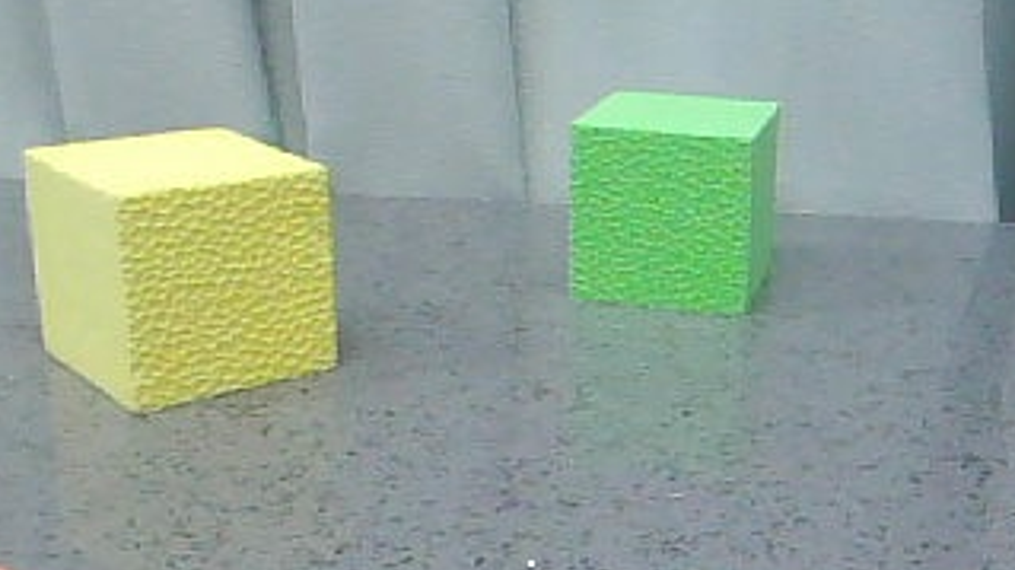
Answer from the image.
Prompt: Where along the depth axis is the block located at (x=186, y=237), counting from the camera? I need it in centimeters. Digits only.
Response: 41.0

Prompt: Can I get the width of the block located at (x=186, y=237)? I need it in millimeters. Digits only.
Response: 83

